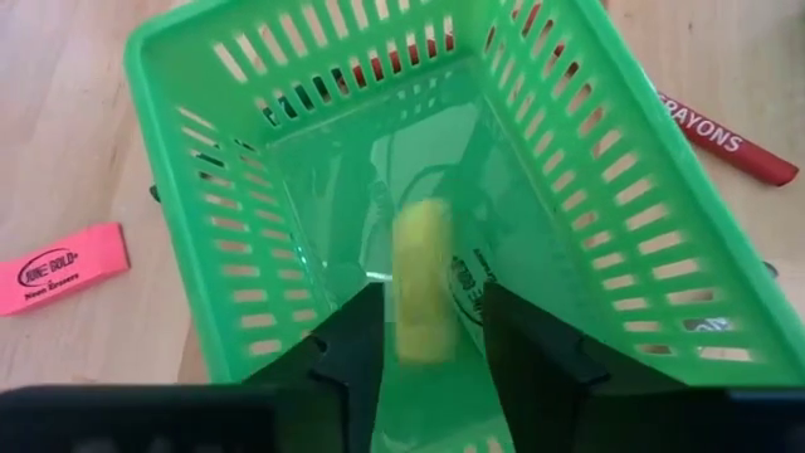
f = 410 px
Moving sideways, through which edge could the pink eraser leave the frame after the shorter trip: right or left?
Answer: left
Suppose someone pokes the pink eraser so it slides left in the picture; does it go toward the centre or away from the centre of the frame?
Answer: away from the centre
